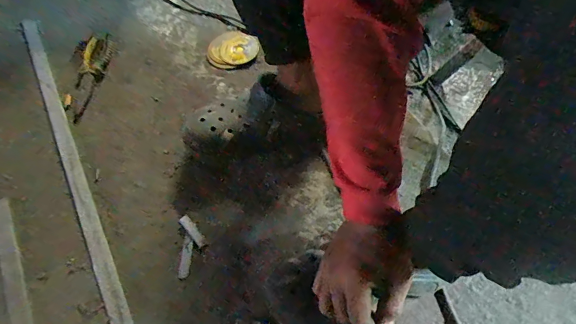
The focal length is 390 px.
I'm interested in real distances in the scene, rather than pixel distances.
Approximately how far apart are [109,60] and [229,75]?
218 mm

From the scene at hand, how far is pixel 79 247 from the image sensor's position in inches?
20.45

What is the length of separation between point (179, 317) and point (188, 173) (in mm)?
186

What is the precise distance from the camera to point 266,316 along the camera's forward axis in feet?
1.488

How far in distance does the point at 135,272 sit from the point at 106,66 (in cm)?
37.8

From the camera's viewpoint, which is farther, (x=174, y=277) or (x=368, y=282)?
(x=174, y=277)

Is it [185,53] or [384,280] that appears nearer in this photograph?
[384,280]

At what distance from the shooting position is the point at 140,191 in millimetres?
570

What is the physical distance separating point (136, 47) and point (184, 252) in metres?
0.402

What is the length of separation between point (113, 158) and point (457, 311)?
523 millimetres

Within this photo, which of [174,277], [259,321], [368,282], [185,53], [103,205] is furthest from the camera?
[185,53]

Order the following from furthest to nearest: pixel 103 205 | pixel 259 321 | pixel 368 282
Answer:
pixel 103 205, pixel 259 321, pixel 368 282

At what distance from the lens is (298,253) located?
1.621 ft

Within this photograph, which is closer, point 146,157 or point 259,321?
point 259,321

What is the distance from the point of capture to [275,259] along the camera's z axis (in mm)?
495

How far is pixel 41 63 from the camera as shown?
63.8 cm

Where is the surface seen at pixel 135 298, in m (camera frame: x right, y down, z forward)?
(-0.190, 0.169, 0.479)

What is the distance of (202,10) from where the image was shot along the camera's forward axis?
0.750m

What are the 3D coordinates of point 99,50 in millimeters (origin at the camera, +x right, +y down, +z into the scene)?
(-323, -192, 661)

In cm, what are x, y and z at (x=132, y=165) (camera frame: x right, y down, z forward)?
(-23.7, 0.5, 58.9)

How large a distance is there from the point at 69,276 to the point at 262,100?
1.123 feet

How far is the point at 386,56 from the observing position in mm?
315

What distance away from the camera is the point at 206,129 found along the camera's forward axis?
0.533 m
